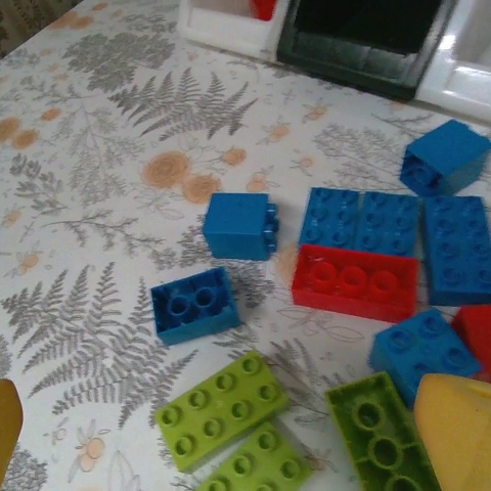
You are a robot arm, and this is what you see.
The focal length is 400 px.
Moving forward 20 cm along where it's aimed, does the hand stay short of the blue lego @ (195,304)?
A: No
B: Yes
A
Are my fingertips within 22 cm of the flat lime lego @ (221,408)?
A: Yes
B: No
A
Which way is the long red lego @ (356,281) from the fingertips, left or right, and how far?
A: 7.9 cm to the left
B: 7.9 cm to the right
B
